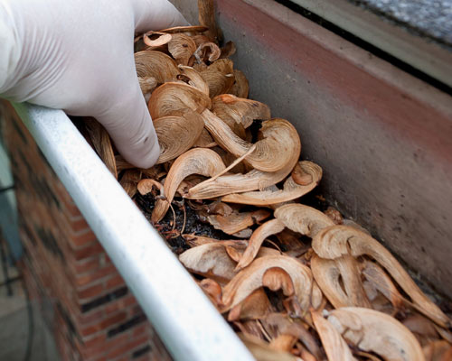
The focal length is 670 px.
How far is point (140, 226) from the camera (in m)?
0.894
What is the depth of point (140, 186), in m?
1.080
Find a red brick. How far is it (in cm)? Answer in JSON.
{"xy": [104, 324], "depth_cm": 186.3}
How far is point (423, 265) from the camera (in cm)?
102.4
